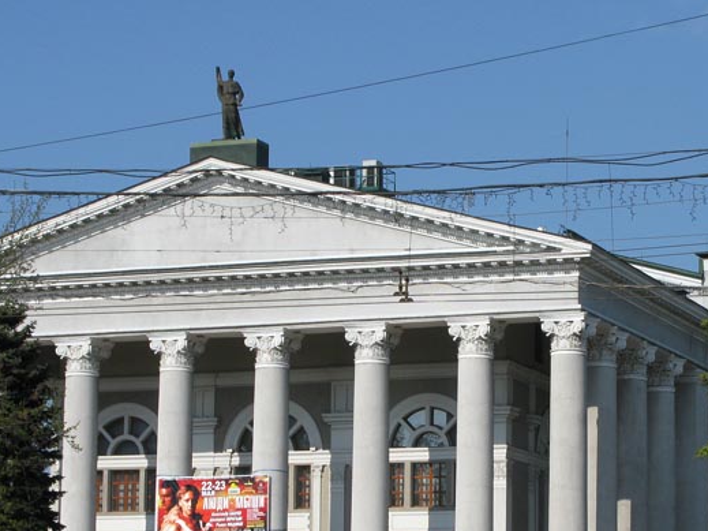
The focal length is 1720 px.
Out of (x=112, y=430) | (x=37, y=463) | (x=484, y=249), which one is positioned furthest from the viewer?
(x=112, y=430)

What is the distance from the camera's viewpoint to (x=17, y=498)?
163 ft

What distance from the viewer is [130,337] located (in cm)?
6649

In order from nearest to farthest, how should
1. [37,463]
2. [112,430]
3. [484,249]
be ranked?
[37,463]
[484,249]
[112,430]

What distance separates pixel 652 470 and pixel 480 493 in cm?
1076

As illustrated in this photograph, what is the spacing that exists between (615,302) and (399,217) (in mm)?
8409

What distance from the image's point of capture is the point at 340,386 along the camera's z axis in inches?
2740

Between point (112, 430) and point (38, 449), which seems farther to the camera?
point (112, 430)

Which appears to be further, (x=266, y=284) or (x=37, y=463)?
(x=266, y=284)

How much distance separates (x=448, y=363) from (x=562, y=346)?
9.76m

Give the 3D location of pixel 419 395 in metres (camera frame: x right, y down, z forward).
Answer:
(2.61, 5.17, 68.53)

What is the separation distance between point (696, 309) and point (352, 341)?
52.2 ft

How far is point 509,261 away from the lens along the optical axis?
5965 centimetres

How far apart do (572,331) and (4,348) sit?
19.2m

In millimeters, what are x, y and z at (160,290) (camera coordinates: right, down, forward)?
(-7380, 945, 65919)

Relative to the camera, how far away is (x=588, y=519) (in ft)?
202

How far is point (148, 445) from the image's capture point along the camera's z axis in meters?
72.8

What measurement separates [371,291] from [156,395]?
14.7 metres

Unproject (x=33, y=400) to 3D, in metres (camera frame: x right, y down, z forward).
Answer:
(-9.60, 4.05, 51.75)

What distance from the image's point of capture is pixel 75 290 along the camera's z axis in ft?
220

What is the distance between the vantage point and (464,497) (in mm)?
58194

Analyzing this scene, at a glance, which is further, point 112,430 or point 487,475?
point 112,430

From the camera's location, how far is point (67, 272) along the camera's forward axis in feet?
221
